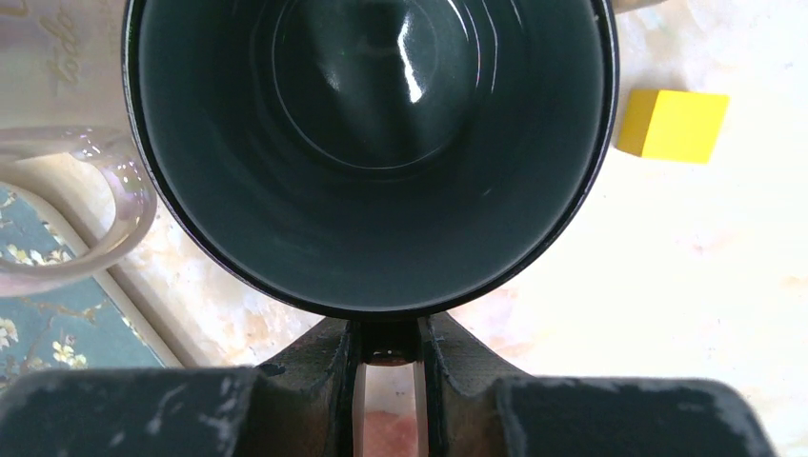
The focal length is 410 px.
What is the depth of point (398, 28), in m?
0.13
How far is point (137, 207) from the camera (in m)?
0.18
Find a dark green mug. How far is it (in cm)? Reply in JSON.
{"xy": [372, 143], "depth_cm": 13.7}
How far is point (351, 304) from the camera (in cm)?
9.3
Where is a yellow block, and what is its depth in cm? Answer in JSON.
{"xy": [672, 124], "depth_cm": 15.2}
